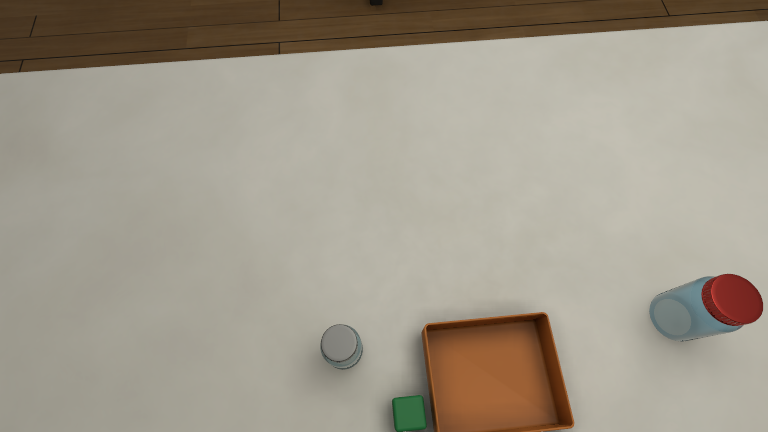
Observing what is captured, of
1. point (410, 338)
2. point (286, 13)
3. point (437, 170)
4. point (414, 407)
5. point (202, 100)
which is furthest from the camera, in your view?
point (286, 13)

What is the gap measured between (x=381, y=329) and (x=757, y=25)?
1.074 meters

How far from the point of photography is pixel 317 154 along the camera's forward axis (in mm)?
825

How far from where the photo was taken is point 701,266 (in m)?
0.742

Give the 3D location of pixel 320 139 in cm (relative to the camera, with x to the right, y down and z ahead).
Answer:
(-12.4, -14.9, 83.9)

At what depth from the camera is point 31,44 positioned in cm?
189.5

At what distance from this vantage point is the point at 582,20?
6.478ft

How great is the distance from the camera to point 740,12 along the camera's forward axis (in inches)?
78.80

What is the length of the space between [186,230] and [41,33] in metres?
1.854

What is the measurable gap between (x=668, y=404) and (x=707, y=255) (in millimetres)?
271

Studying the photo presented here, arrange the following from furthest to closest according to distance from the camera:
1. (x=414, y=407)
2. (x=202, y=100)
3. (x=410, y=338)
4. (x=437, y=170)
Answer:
(x=202, y=100), (x=437, y=170), (x=410, y=338), (x=414, y=407)

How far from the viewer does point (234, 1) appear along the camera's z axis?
2007 millimetres

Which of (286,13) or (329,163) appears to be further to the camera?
(286,13)

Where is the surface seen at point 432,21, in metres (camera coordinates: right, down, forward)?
(0.221, -0.888, 1.966)

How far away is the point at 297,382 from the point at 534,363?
0.370 m

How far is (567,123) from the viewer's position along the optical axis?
33.76 inches

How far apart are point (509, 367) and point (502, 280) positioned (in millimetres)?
140

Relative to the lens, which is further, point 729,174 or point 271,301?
point 729,174

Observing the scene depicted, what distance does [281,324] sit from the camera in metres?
0.698

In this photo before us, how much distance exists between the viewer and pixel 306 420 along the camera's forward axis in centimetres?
64.3

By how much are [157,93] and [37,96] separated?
9.50 inches

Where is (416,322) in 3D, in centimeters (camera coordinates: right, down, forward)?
(5.3, 17.3, 70.1)
